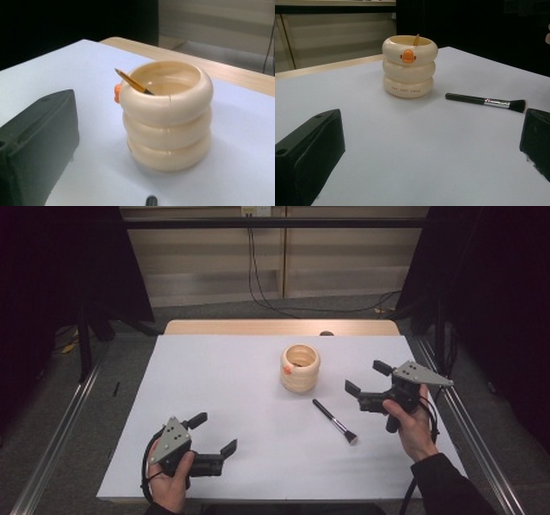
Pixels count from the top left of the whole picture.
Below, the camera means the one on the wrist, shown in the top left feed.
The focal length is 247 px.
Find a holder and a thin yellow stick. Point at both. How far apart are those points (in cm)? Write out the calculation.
Holder: at (168, 113), depth ≈ 22.8 cm
Thin yellow stick: at (133, 83), depth ≈ 25.0 cm
Gap across the image ≈ 4.6 cm
Depth gap = 25.0 - 22.8 = 2.2 cm
Straight-line distance = √(gap across the image² + depth gap²) = √(4.6² + 2.2²) = 5.1 cm
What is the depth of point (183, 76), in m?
0.292
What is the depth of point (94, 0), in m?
1.459
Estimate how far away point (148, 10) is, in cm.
143.2
